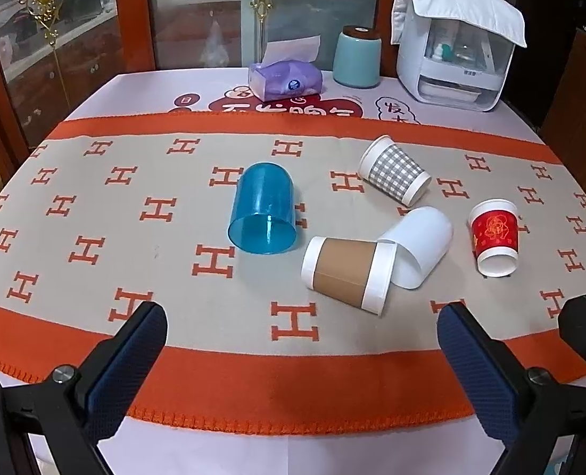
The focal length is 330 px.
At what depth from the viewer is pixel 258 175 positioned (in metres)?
0.377

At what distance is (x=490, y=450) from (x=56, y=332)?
0.462 m

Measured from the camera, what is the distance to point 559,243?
398mm

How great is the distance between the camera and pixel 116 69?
897 mm

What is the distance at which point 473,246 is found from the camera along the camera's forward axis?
0.393 meters

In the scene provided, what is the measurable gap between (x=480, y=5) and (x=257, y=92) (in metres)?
0.532

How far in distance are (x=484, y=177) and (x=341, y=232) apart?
306mm

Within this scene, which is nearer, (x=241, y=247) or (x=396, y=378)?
(x=396, y=378)

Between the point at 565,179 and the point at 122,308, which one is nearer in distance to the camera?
the point at 122,308

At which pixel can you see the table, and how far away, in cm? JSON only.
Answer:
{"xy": [248, 464], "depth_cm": 22.5}

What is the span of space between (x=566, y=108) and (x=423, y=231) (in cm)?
220.4

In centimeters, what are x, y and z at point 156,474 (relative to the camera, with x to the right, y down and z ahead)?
(-11.7, 20.7, 20.9)

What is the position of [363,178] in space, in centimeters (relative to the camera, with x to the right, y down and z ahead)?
(10.4, -8.7, 47.4)

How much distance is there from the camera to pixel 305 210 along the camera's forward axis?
1.393ft

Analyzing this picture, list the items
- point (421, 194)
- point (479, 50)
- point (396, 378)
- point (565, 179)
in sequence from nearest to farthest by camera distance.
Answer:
point (396, 378) < point (421, 194) < point (565, 179) < point (479, 50)

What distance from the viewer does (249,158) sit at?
0.494 metres

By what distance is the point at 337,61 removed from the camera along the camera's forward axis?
0.685 meters

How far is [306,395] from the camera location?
0.271 metres

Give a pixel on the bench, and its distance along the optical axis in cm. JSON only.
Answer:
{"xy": [301, 464], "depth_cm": 22.8}
